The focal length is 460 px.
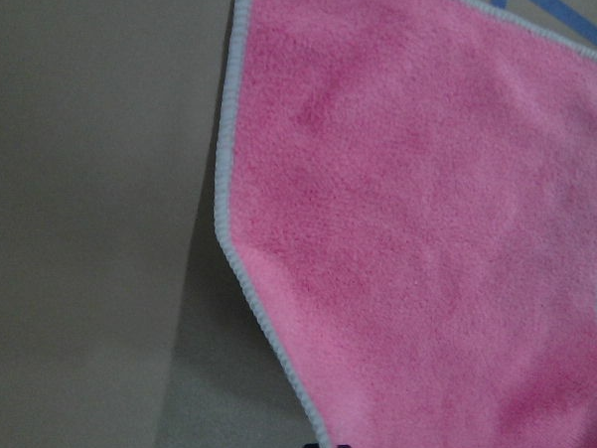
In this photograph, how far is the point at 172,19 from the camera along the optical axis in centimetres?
17.2

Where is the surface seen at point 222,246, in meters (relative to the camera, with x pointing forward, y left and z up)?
(0.184, 0.031, -0.009)

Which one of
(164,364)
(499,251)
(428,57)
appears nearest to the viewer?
(164,364)

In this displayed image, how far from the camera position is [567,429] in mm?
275

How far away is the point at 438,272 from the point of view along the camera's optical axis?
22.9 cm

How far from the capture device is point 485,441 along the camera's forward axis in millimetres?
251

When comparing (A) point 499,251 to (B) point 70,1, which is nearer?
(B) point 70,1

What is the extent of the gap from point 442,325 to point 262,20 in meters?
0.165

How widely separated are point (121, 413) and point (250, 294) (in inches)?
2.65

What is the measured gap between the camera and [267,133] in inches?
7.41

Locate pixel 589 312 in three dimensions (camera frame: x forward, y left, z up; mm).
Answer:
(279, -176, -54)

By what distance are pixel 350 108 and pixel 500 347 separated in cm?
15.3

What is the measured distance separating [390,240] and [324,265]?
36 millimetres

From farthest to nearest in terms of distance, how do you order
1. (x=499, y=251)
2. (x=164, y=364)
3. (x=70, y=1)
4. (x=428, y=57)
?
(x=499, y=251)
(x=428, y=57)
(x=164, y=364)
(x=70, y=1)

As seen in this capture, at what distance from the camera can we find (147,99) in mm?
171

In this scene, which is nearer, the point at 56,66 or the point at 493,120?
the point at 56,66

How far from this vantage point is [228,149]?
0.601 ft

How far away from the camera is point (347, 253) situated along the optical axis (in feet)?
0.677

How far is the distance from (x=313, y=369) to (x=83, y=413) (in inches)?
3.53

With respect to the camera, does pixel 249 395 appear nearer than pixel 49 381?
No

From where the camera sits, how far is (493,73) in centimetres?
23.2

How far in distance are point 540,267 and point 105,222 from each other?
8.89 inches

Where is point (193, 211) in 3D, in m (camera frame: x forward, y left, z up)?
(0.181, 0.041, 0.005)
